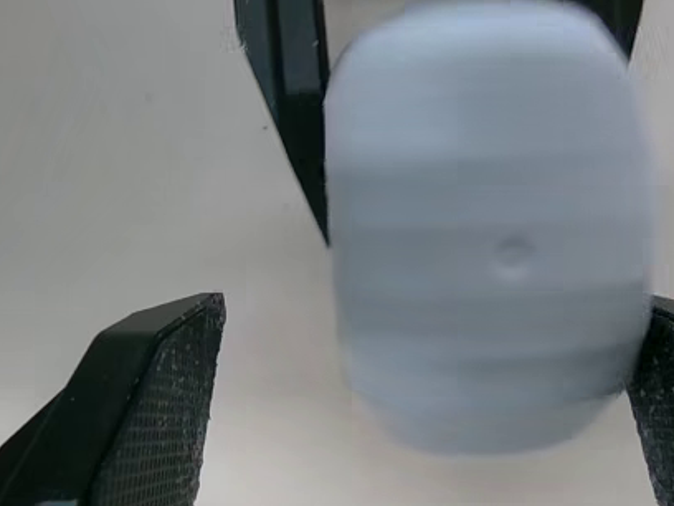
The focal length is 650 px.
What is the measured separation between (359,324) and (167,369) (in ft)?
0.101

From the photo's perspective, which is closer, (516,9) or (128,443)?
(128,443)

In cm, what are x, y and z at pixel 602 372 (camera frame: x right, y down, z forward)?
(3.8, 1.7, 9.0)

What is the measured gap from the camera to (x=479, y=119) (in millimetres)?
85

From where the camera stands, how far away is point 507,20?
0.087 m

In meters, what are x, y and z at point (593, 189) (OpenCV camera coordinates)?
(0.035, -0.009, 0.087)

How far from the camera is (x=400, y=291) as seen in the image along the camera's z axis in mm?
91

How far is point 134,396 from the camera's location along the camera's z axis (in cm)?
6.6

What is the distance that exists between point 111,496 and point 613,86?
0.264ft

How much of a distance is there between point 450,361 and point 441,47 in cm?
4.4

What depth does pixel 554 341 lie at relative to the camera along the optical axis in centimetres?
8.9

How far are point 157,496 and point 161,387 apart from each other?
0.012m

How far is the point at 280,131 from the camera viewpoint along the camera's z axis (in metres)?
0.113

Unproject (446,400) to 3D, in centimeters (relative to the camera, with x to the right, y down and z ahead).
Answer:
(1.6, 2.2, 9.4)

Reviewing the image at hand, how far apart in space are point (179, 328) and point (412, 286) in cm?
3.2

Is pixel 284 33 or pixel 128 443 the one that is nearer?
pixel 128 443

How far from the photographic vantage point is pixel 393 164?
0.288ft

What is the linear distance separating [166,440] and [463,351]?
0.137 feet

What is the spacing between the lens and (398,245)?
0.090m

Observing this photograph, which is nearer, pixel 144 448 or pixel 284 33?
pixel 144 448

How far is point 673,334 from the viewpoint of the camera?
0.080 m
